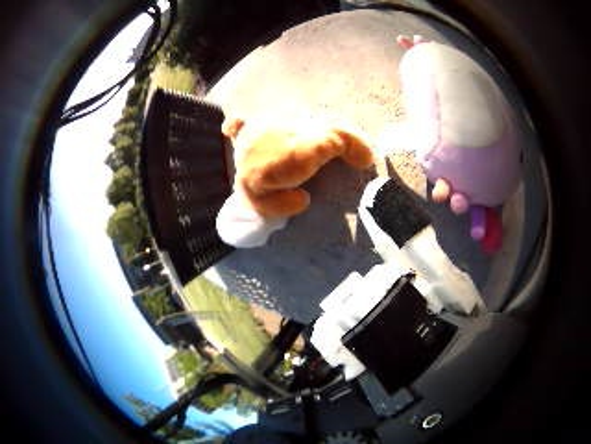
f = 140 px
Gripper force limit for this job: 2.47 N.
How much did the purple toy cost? Can't tell from the photo
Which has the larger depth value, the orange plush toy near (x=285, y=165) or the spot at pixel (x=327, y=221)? spot at pixel (x=327, y=221)
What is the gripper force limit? 2.47 N
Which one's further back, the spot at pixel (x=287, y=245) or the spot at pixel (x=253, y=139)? spot at pixel (x=287, y=245)
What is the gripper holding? Nothing
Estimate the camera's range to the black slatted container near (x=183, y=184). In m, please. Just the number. 0.173
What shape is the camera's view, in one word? Round
